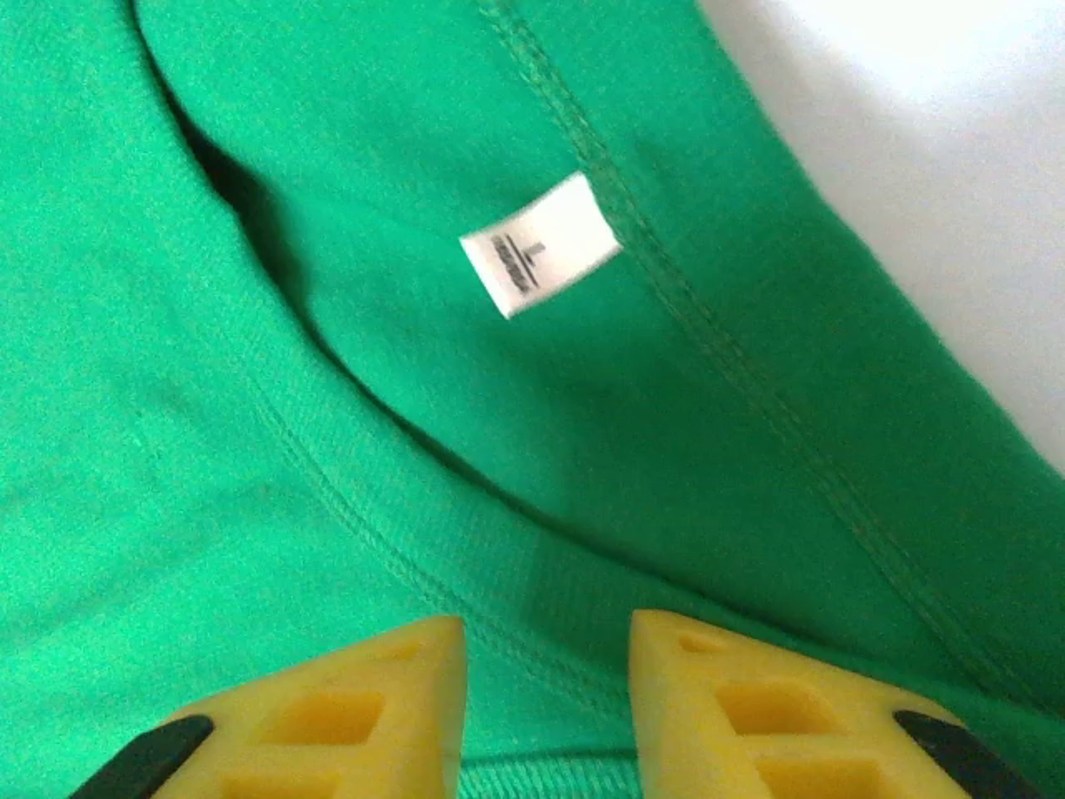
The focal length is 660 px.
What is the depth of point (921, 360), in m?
0.08
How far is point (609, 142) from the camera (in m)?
0.10
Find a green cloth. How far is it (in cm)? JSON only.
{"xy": [287, 445], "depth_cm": 12.5}
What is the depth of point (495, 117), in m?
0.10
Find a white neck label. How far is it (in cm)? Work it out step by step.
Position in the image: (526, 257)
Opposite edges: (482, 281), (600, 213)
Size in pixels = √((600 - 482)² + (281 - 213)²) = 136 px
Actual size ≈ 2.2 cm
Depth = focal length × actual size / size in pixels = 660 × 2.2 / 136 = 10.7 cm
